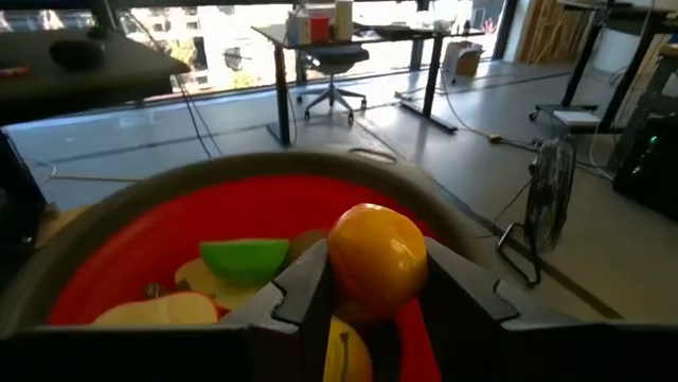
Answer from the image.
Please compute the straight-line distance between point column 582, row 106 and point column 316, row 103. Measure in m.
That's roughly 2.35 m.
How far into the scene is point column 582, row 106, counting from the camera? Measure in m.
Approximately 2.99 m.
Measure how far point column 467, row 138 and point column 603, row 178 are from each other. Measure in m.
0.95 m or so.
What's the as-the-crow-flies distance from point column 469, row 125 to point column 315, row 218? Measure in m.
approx 3.00 m
